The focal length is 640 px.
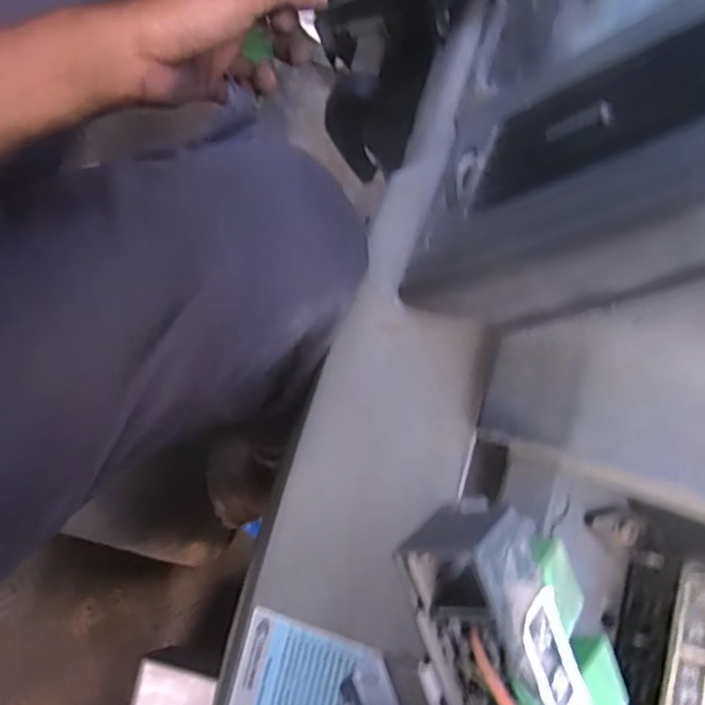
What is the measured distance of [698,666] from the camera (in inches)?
12.18

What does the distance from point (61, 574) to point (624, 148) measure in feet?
1.895

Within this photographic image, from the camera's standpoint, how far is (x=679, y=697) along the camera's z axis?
30.4 centimetres

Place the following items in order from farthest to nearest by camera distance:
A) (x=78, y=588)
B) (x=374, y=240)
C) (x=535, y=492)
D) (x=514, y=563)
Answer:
1. (x=78, y=588)
2. (x=374, y=240)
3. (x=535, y=492)
4. (x=514, y=563)

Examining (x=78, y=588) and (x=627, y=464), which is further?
(x=78, y=588)

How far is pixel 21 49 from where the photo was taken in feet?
1.106

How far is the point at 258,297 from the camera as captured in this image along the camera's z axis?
305mm

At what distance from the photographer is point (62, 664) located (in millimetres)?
598

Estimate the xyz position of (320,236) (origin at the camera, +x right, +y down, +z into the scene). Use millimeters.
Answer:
(-17, -55, 308)

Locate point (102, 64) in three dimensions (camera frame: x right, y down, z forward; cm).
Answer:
(-14.5, -16.5, 35.8)

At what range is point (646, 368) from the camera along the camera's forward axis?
9.95 inches

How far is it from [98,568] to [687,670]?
0.527 metres

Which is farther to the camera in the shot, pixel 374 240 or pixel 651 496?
pixel 374 240

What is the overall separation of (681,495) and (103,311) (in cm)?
25.1

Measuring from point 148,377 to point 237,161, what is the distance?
11.0cm

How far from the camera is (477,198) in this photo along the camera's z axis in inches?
11.68

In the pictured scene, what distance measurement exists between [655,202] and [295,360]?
172 millimetres

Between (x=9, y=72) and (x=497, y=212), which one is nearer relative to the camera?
(x=497, y=212)

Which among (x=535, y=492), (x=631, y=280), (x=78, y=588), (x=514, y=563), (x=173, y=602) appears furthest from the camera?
(x=173, y=602)

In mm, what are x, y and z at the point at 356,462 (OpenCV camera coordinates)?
(0, 51, 299)

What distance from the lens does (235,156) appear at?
11.71 inches

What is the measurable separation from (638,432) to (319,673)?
0.517 ft

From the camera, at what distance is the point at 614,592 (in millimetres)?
339
